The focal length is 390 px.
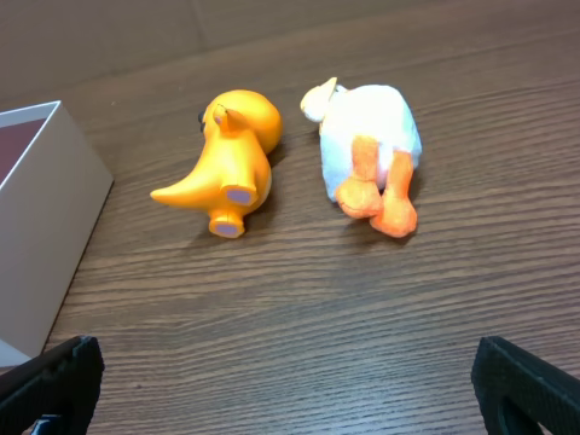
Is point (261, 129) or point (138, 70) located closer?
point (261, 129)

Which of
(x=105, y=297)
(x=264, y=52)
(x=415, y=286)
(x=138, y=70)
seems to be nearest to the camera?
(x=415, y=286)

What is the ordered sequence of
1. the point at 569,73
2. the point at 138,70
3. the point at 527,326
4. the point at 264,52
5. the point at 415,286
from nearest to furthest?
1. the point at 527,326
2. the point at 415,286
3. the point at 569,73
4. the point at 264,52
5. the point at 138,70

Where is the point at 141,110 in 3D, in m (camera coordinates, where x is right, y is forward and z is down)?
(-0.185, 0.485, -0.134)

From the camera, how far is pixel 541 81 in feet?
1.208

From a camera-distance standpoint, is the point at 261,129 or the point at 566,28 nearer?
the point at 261,129

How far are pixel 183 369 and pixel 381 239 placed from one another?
157 millimetres

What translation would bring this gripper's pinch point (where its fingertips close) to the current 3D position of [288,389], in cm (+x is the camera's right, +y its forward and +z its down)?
(0.1, 12.6, 6.3)

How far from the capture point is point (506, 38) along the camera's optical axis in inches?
17.08

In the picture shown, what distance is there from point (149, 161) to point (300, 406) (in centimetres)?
29.4

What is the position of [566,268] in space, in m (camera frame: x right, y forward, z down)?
(0.167, 0.239, 0.031)

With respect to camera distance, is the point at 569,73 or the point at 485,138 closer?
the point at 485,138

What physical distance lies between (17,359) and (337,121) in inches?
10.74

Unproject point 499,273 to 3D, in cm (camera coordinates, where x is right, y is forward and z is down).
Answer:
(13.0, 24.5, 3.5)

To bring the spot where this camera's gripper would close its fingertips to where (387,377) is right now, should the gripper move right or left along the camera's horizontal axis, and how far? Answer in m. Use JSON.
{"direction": "right", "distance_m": 0.056}

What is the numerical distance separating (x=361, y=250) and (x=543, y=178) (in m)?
0.147

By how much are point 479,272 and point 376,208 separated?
75 mm

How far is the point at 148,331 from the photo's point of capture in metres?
0.264

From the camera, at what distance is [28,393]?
6.9 centimetres

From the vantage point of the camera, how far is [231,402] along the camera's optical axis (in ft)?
0.727

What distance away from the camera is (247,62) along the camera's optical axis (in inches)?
20.41

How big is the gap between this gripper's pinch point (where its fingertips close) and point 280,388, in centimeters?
14.2

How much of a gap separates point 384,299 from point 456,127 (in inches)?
7.34

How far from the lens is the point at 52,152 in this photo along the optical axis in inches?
11.98

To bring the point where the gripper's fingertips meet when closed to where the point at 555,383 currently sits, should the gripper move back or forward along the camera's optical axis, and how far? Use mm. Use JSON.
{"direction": "back", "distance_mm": 25}

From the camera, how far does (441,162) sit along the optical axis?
0.322 meters

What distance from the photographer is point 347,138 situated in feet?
0.895
